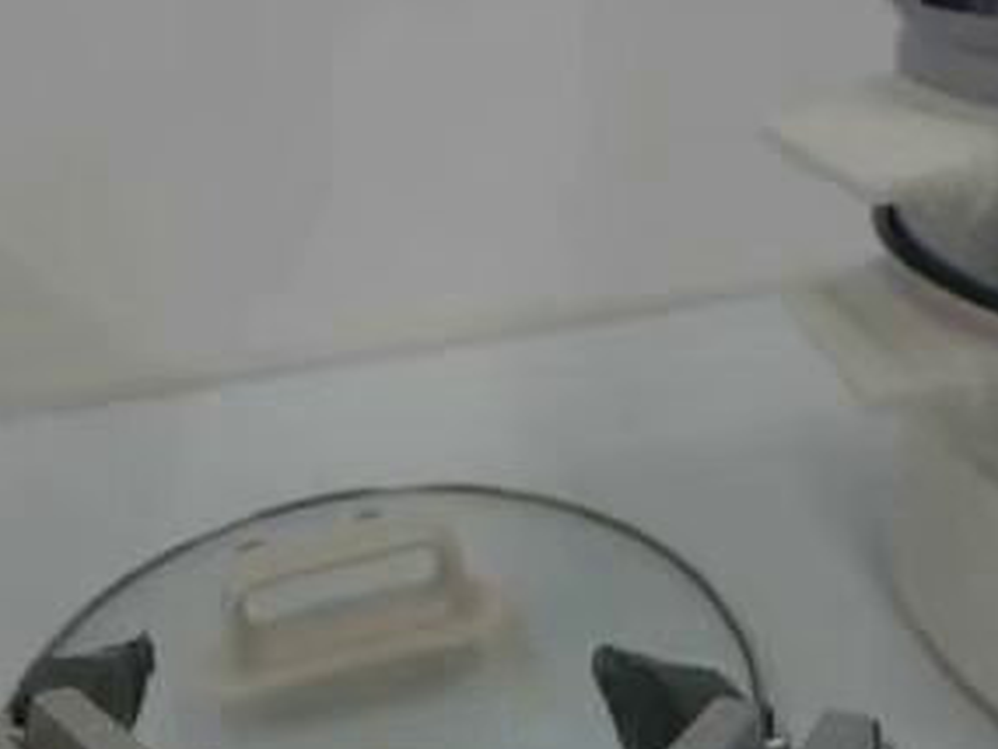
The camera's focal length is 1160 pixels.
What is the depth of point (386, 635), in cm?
40.9
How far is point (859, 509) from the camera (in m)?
0.478
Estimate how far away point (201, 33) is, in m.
0.618
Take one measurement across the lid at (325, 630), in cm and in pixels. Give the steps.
Physical span ≈ 27.5 cm
Endpoints: (64, 630), (737, 630)
Apparent span = 737 - 64 = 673 px
